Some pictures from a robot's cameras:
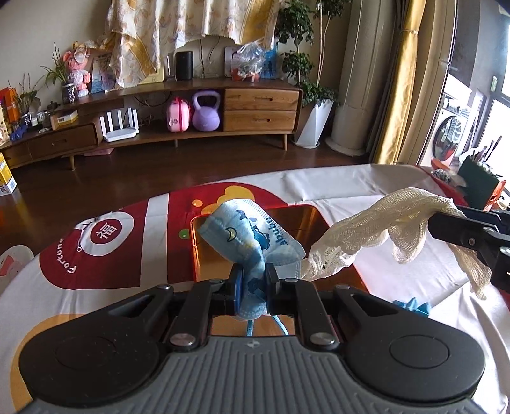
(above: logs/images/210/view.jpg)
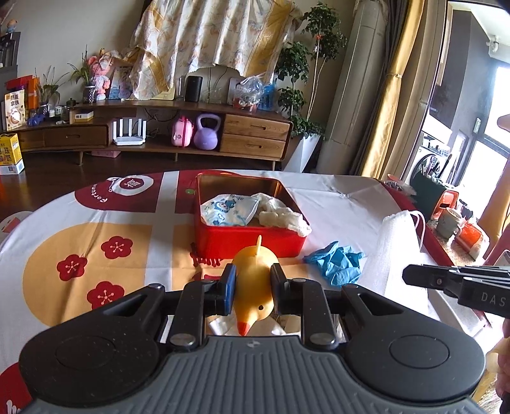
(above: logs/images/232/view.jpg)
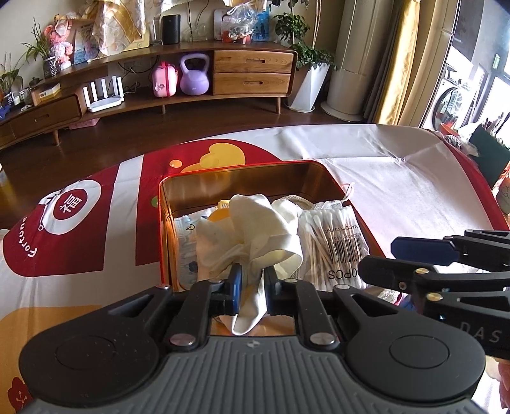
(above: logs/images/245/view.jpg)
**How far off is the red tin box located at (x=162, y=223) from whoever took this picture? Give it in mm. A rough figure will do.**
195

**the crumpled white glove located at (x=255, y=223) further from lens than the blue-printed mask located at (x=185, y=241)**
No.

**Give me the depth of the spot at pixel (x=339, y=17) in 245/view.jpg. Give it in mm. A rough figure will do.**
1186

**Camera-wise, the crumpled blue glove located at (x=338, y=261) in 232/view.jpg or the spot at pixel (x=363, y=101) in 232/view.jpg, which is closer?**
crumpled blue glove located at (x=338, y=261) in 232/view.jpg

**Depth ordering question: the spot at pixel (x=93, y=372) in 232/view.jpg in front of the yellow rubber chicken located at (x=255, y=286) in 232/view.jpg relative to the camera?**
Yes.

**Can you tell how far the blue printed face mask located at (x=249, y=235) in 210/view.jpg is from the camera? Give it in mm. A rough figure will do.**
154

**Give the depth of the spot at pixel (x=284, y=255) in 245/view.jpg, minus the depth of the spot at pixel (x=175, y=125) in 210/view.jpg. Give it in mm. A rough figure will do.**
-1247

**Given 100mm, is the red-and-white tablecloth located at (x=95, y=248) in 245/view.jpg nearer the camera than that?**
No.

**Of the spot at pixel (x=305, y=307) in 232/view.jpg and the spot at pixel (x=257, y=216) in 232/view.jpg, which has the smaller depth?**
spot at pixel (x=305, y=307) in 232/view.jpg

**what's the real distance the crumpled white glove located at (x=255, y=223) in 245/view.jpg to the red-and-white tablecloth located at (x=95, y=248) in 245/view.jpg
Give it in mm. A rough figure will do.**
195

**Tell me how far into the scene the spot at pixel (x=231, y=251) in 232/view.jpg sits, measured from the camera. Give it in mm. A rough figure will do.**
366

